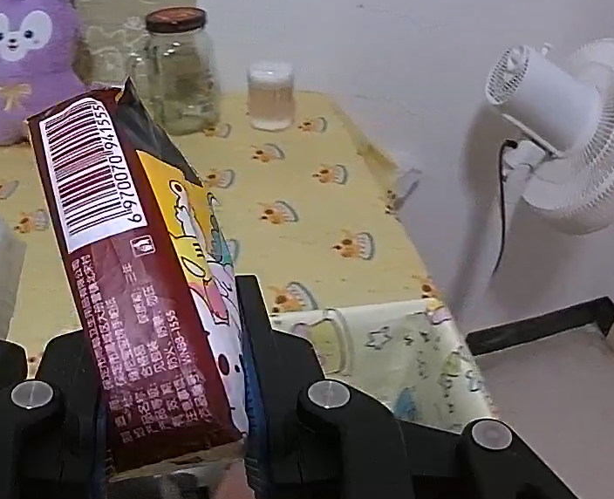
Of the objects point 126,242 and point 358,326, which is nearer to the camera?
point 126,242

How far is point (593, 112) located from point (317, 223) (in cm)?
45.5

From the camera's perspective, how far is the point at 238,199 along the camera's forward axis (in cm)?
51.8

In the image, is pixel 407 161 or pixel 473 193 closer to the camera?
pixel 407 161

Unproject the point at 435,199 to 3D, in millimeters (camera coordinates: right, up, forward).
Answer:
(231, 82, 940)

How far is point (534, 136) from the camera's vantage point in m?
0.701

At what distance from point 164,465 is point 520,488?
0.177 feet

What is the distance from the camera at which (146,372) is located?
0.078 metres

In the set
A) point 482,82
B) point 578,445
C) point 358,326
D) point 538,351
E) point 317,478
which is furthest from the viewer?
point 538,351

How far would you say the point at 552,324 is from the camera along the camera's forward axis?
52.26 inches

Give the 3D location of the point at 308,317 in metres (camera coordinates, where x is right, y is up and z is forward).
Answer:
(0.001, -0.034, 0.270)

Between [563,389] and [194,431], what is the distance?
4.551ft

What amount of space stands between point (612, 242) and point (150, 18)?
3.834 ft

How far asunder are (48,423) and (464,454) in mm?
62

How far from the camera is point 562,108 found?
2.135 feet

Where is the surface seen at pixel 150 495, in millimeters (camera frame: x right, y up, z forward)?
(-68, -122, 236)

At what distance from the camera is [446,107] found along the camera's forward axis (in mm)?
832

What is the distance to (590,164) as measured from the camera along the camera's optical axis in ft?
2.149

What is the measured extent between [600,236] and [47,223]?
1.180m

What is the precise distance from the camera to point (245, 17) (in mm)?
669

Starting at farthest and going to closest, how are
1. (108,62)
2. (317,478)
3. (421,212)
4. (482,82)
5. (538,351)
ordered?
(538,351)
(421,212)
(482,82)
(108,62)
(317,478)

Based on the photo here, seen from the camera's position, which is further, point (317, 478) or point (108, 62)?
point (108, 62)

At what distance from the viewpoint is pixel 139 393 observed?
7.7 centimetres
